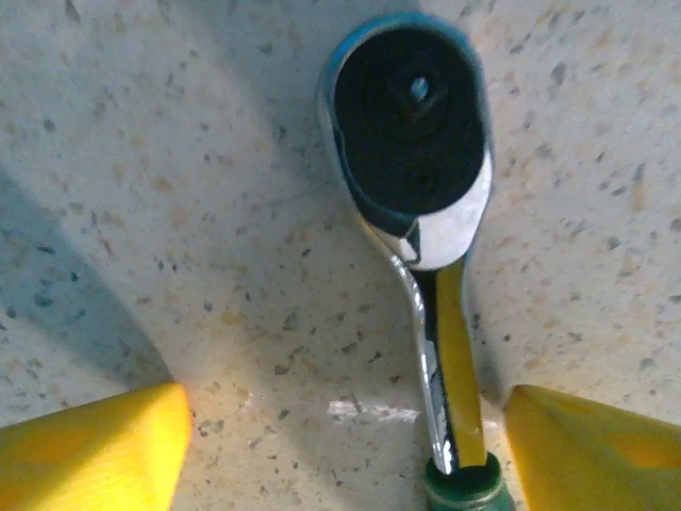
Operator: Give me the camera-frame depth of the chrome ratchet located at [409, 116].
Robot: Roughly 6.2 centimeters.
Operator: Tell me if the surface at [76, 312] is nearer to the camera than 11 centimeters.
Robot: Yes.
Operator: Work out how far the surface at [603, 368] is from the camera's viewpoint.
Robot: Roughly 9.1 centimeters.
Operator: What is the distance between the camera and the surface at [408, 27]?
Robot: Roughly 6.1 centimeters.
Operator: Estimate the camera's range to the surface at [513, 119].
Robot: Roughly 7.8 centimeters.
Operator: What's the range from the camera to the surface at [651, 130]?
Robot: Roughly 7.8 centimeters.
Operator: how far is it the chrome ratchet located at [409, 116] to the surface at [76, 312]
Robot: Roughly 8.0 centimeters.
